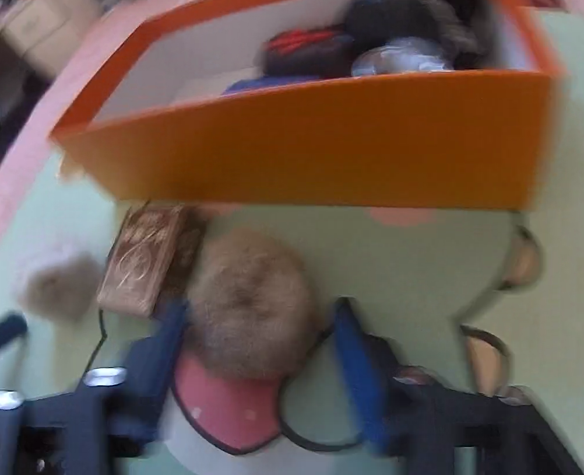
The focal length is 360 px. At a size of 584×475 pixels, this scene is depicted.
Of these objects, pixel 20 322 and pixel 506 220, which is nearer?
pixel 506 220

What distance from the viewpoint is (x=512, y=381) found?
10.1cm

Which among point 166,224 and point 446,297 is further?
point 166,224

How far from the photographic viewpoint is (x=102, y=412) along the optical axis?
0.06 meters

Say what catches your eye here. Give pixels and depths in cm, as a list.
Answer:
- brown fluffy ball [251,306]: 12.7 cm

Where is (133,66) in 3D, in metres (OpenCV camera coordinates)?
(-0.110, -0.119, 0.214)

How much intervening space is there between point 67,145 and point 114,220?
65mm

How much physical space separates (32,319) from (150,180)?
145mm

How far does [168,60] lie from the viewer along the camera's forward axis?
238mm

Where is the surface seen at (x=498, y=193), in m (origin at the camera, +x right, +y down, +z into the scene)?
(0.083, -0.016, 0.126)

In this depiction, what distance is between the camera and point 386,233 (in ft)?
0.48

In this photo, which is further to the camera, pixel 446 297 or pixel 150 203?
pixel 150 203

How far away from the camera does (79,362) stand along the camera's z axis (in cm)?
17.2

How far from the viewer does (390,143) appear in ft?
0.40

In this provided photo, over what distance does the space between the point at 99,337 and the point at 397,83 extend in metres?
0.19

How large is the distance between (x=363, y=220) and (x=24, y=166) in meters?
0.83

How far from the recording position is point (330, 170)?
14.3 cm

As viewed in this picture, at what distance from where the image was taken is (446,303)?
123 mm
